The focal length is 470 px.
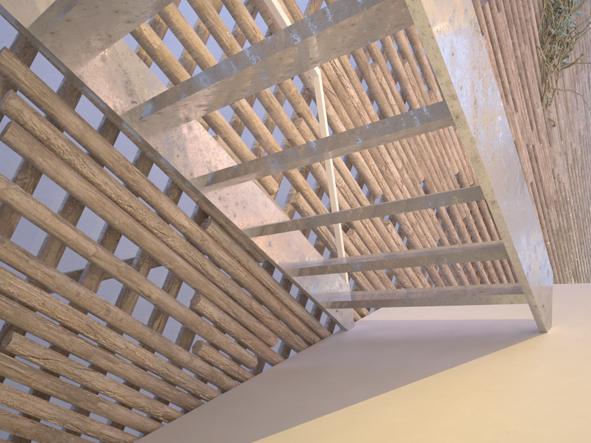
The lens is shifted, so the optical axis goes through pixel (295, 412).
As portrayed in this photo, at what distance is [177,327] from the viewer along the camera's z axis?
2893 mm

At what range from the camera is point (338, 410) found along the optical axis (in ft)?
2.77

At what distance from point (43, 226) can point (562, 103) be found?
11.6ft

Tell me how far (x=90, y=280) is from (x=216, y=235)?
281mm

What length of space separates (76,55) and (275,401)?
64cm

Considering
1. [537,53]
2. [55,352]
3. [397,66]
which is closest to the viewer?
[55,352]

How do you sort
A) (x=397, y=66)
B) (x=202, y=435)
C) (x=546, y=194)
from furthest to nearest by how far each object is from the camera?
(x=546, y=194) > (x=397, y=66) > (x=202, y=435)

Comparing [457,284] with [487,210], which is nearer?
[457,284]

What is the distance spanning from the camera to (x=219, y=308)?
1047 mm

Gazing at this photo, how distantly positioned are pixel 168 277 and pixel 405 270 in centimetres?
96

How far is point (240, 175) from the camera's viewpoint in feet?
2.76

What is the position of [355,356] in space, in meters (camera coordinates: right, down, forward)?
(0.14, -0.13, 1.12)

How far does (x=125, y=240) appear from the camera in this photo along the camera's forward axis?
8.49 feet

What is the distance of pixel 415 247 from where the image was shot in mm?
1719

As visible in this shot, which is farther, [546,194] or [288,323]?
[546,194]

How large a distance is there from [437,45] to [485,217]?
76.8 inches

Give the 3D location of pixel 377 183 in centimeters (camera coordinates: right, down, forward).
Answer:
(26, -71, 148)

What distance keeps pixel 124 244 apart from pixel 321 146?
7.09 ft

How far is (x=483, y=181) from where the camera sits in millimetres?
678

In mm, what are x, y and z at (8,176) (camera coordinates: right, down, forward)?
(-1310, -1078, 2167)

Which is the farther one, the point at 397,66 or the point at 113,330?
the point at 397,66

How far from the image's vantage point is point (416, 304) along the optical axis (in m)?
1.11

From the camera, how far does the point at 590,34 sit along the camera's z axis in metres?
3.45
